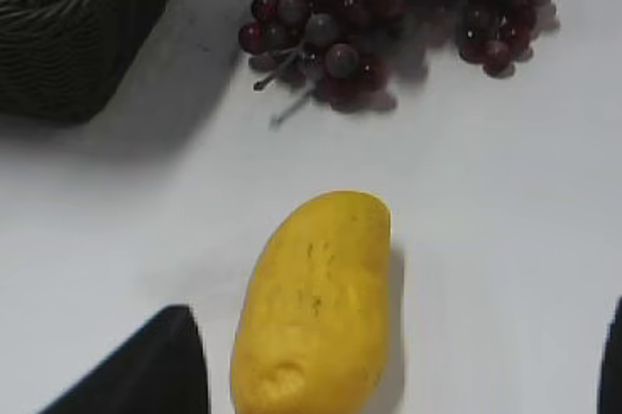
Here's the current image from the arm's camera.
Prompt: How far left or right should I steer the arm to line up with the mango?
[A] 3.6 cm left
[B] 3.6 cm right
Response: A

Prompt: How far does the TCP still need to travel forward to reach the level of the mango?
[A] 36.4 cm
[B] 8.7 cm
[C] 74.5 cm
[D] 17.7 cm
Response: D

